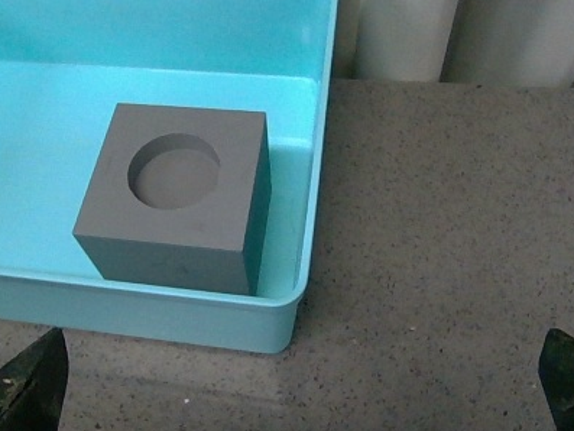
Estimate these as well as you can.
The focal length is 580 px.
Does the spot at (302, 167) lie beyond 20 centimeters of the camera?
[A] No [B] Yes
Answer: [B]
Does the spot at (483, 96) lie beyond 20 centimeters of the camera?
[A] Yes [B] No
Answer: [A]
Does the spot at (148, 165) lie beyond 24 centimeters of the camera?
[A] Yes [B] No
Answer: [A]
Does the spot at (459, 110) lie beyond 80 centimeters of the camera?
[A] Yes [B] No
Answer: [B]
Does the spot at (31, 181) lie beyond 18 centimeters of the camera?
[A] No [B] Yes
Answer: [B]
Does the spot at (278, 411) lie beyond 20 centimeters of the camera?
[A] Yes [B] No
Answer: [A]
